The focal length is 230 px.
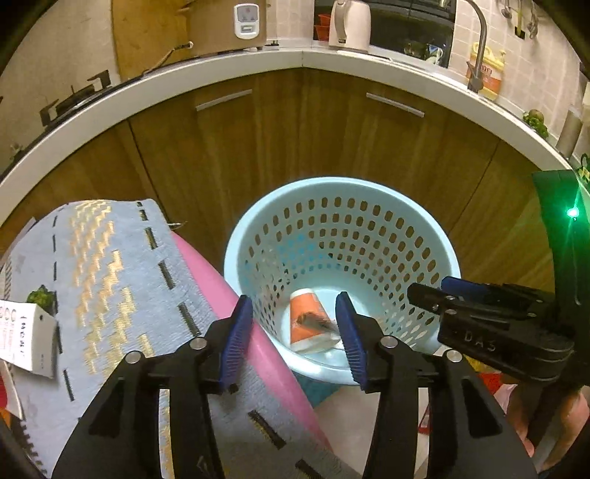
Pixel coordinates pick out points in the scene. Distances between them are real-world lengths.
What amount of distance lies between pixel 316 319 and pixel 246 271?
0.199 m

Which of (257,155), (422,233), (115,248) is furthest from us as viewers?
(257,155)

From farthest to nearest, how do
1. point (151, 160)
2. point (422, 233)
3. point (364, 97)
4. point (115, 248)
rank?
point (364, 97) → point (151, 160) → point (422, 233) → point (115, 248)

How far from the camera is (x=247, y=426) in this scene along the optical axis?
89mm

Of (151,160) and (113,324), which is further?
(151,160)

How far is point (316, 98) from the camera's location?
51.8 cm

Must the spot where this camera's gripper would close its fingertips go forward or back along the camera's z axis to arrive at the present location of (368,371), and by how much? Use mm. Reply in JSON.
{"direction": "back", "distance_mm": 64}

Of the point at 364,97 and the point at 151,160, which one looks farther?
the point at 364,97

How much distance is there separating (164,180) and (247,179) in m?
0.247

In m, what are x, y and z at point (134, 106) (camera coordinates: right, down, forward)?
(-0.256, -0.221, 0.243)

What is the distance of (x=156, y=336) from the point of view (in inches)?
4.54

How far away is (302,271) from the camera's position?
43.1 cm

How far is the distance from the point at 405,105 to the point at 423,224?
0.308 metres

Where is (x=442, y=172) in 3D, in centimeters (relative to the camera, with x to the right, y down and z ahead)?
(34.2, -16.8, 42.5)

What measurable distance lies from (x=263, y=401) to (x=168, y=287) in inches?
3.76

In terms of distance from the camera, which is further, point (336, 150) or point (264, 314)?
point (336, 150)

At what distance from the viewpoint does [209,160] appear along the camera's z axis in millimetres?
455

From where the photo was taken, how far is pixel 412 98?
14.22 inches

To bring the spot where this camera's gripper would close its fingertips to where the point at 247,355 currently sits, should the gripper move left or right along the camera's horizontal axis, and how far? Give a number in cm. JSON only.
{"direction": "left", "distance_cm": 2.7}

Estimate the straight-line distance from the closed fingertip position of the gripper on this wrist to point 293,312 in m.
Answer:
0.296

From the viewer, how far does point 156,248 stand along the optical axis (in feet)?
0.503

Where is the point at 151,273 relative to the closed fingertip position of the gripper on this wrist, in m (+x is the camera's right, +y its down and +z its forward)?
(-0.105, -0.014, 0.011)

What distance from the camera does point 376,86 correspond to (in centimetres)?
39.6

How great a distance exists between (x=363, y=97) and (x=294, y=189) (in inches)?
13.61

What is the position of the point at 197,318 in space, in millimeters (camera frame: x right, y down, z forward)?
(-60, 46, 126)

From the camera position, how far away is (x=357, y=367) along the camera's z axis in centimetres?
7.8

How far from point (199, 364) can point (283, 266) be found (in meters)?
0.312
